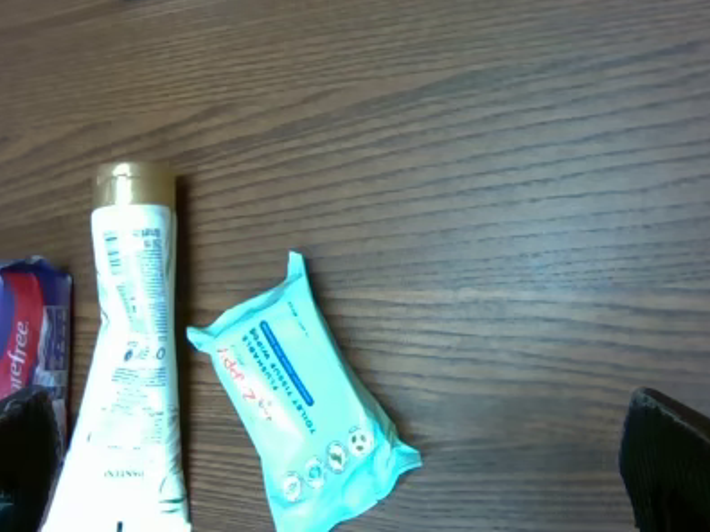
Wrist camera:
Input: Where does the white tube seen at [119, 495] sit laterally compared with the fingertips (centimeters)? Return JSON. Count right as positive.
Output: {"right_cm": -12}
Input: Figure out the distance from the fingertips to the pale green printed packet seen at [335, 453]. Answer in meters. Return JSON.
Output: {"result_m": 0.20}
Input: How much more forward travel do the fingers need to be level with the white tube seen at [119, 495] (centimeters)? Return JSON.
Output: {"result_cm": 14}
